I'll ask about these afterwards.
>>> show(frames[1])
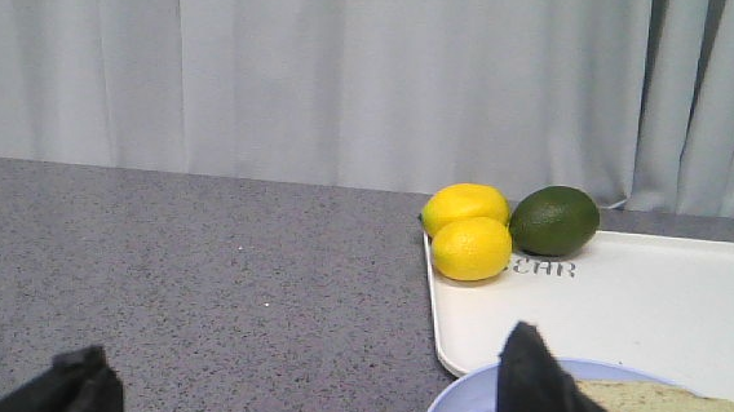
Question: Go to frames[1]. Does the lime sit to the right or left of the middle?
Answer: Right.

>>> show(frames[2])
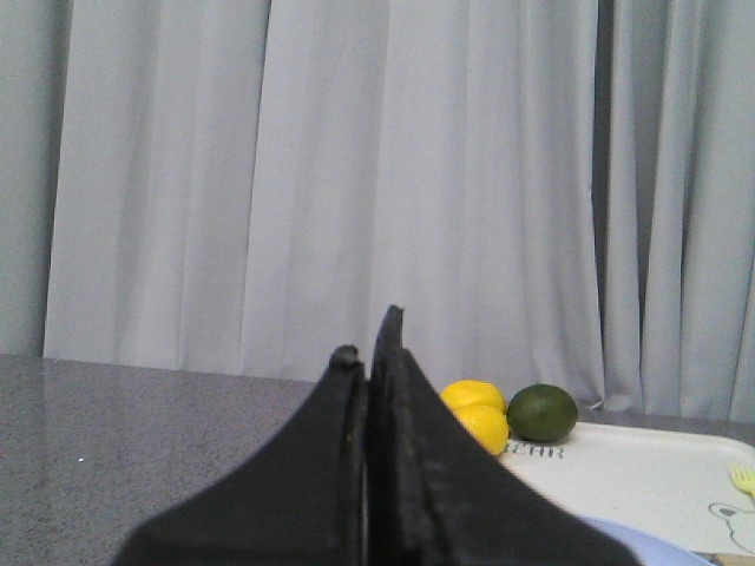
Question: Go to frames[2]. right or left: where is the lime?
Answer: Right.

